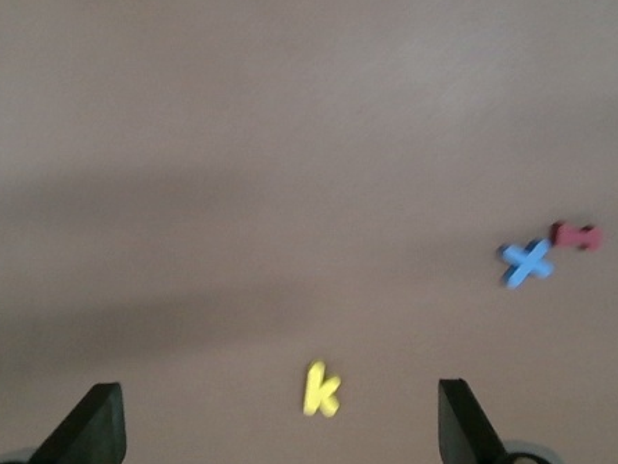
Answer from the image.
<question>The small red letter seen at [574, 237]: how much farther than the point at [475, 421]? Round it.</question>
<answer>24 centimeters</answer>
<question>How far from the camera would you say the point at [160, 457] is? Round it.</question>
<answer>37 centimeters</answer>
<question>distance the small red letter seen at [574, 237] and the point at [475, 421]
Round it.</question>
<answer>29 centimeters</answer>
